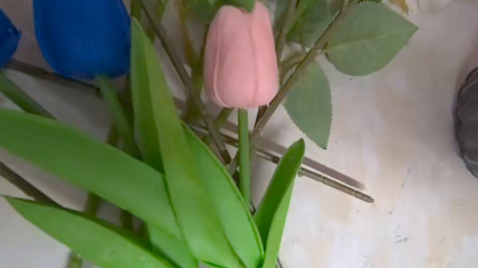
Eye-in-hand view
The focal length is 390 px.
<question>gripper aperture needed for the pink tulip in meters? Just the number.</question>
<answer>0.031</answer>
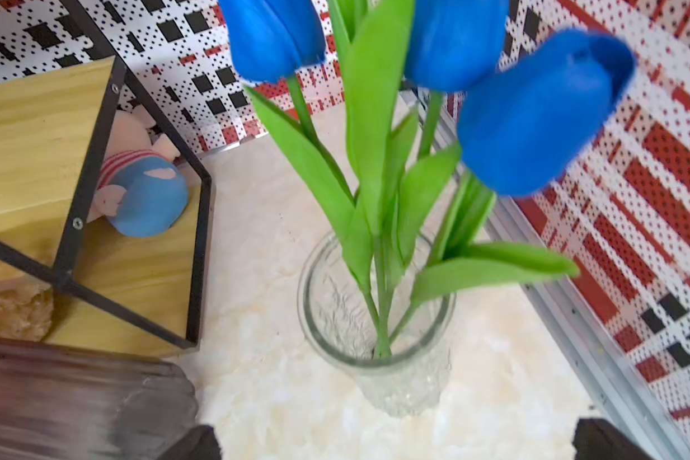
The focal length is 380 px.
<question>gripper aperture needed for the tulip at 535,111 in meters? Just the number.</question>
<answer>0.027</answer>
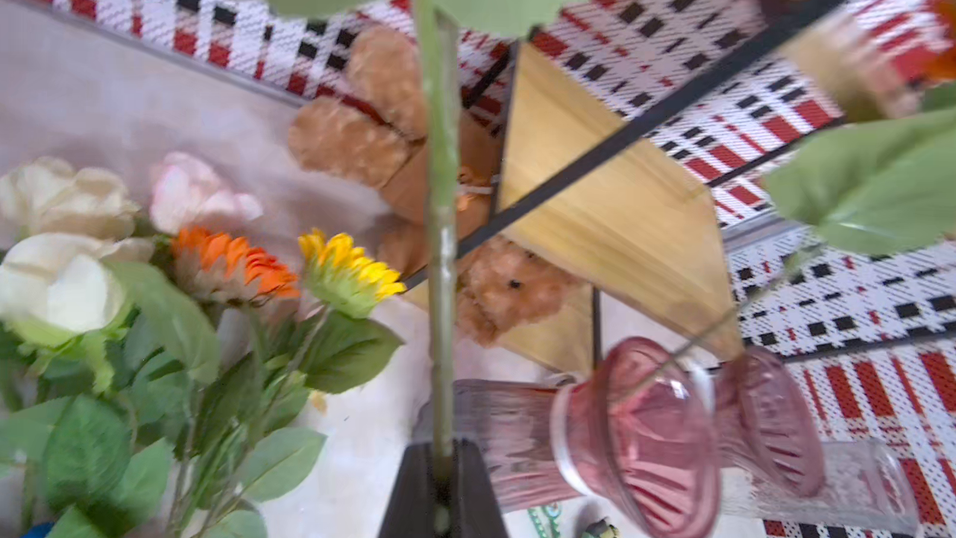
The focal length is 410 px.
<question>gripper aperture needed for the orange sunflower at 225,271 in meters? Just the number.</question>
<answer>0.039</answer>
